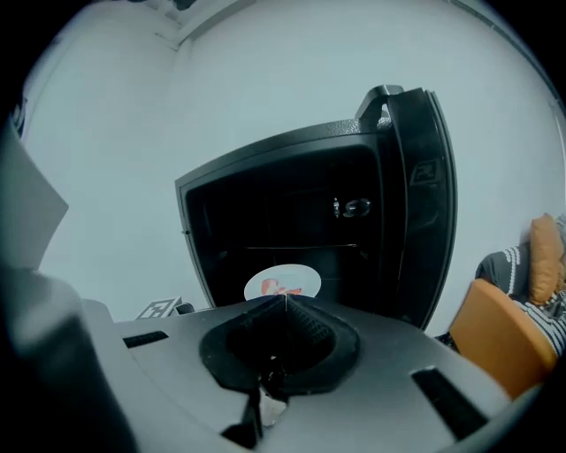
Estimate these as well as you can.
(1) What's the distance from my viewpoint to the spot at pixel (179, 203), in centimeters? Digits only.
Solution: 23
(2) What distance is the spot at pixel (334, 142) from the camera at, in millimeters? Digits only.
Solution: 132
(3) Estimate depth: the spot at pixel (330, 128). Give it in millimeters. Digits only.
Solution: 129
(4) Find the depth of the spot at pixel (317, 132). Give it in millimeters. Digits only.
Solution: 134
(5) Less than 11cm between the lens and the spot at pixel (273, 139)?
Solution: Nope
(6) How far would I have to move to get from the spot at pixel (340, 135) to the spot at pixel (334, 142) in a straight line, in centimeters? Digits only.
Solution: 1
